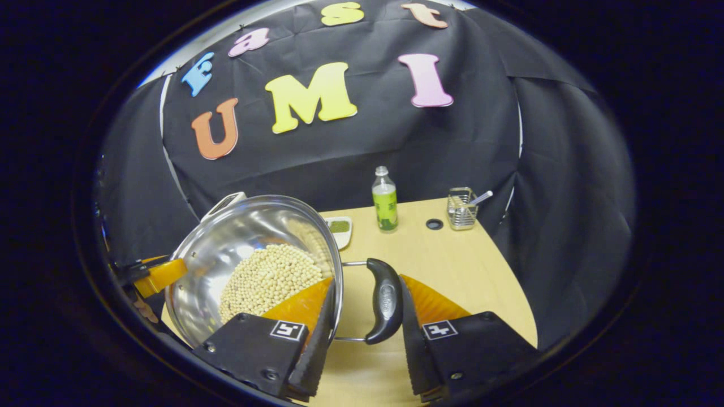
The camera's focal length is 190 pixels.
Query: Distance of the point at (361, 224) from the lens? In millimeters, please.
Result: 586 millimeters
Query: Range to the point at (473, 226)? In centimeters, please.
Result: 46.3 centimeters
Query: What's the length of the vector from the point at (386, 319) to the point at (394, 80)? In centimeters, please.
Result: 76.0 centimeters
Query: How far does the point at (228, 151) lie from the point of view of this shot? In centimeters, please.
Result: 62.5 centimeters
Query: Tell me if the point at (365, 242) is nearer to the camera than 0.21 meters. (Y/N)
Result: N
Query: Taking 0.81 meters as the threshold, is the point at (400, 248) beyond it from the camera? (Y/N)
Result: N
